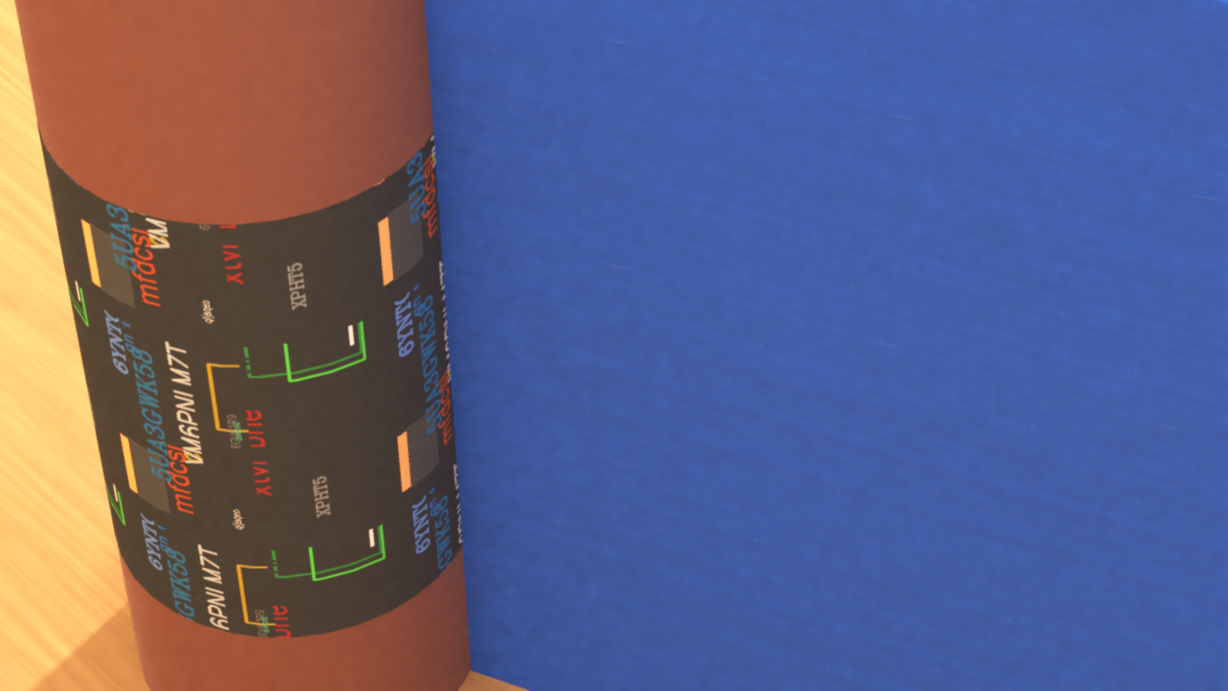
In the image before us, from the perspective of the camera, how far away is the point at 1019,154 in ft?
1.569

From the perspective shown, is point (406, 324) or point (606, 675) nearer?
point (406, 324)

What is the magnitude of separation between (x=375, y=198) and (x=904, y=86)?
0.334ft

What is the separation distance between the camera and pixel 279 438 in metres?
0.552

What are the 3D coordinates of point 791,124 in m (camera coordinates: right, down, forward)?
(0.030, -0.037, 0.495)

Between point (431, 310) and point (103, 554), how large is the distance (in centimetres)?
14.3

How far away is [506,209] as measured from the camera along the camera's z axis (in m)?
0.537

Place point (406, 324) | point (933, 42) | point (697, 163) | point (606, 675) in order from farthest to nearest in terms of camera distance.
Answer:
point (606, 675) → point (406, 324) → point (697, 163) → point (933, 42)

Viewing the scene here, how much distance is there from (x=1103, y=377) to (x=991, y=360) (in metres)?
0.020

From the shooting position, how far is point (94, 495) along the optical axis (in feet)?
2.215

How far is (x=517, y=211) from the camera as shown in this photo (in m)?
0.537

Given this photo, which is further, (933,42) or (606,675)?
(606,675)

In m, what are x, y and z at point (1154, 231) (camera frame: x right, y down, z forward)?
(0.088, -0.019, 0.477)

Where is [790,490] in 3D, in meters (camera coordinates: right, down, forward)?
(0.033, 0.027, 0.554)

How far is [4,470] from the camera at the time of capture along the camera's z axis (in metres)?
0.681

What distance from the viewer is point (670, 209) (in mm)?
520

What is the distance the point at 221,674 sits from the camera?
0.602m

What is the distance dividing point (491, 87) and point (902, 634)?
13.7 cm

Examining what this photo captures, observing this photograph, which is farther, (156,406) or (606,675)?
(606,675)

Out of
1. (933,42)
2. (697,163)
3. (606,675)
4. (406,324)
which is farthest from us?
(606,675)

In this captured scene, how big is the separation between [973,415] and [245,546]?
5.81 inches

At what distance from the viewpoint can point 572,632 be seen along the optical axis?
0.612m
